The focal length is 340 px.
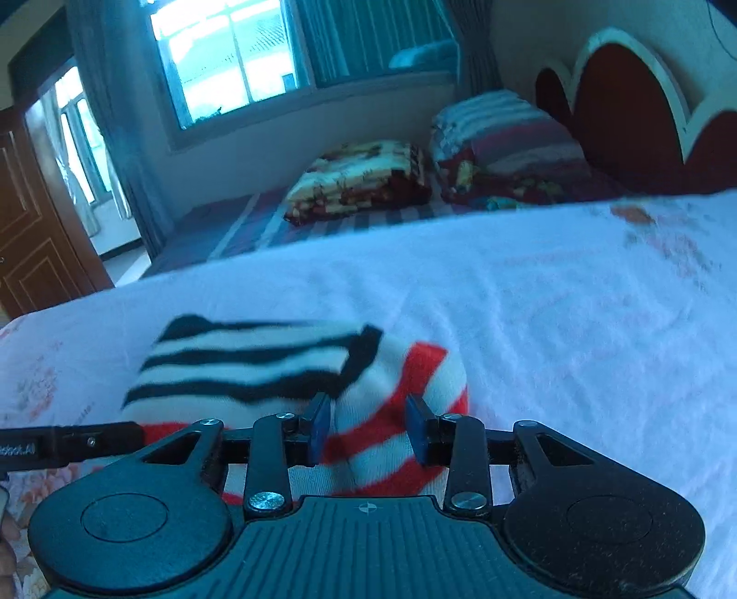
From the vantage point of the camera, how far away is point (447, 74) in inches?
55.11

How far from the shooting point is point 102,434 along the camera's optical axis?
131mm

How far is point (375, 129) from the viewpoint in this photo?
1.536 m

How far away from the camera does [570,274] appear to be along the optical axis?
0.270 m

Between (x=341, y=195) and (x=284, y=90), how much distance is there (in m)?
1.060

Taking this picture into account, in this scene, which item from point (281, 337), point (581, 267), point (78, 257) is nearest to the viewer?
point (281, 337)

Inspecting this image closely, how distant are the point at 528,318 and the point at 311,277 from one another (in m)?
0.213

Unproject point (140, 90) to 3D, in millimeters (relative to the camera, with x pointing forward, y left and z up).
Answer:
(1272, 1252, 1258)

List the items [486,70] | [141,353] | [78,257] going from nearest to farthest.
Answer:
[141,353] → [486,70] → [78,257]

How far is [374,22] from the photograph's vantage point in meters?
1.368

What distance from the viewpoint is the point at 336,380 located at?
0.184 metres

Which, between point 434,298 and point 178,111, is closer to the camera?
point 434,298

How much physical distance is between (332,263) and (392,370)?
203mm

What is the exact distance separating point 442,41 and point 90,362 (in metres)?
2.145

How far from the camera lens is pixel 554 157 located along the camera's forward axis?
3.107 feet

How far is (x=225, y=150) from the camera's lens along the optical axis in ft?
5.135

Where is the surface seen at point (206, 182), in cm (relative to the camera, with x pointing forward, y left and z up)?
(165.4, 89.0, 75.0)

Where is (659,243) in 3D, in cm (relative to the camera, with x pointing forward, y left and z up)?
(27.8, -32.9, 8.5)

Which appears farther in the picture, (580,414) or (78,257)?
(78,257)

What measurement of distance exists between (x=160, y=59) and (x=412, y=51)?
1.429 m

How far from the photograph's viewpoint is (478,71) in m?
1.314

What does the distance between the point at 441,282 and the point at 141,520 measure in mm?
285

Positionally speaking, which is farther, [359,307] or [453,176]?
[453,176]
